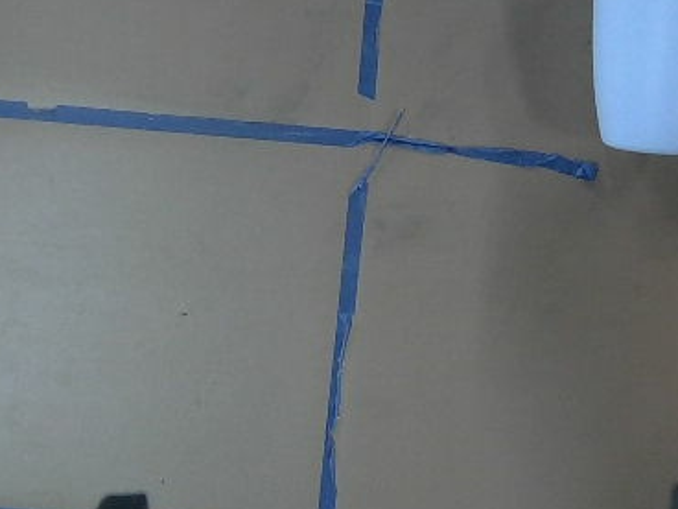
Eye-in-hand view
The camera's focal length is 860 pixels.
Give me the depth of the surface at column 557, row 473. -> Around 51.5 cm
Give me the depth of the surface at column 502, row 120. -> Around 48.4 cm
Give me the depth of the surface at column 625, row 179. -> Around 49.0 cm
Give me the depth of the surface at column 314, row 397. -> Around 50.5 cm
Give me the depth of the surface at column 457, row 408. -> Around 50.8 cm
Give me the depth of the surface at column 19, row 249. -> Around 48.9 cm
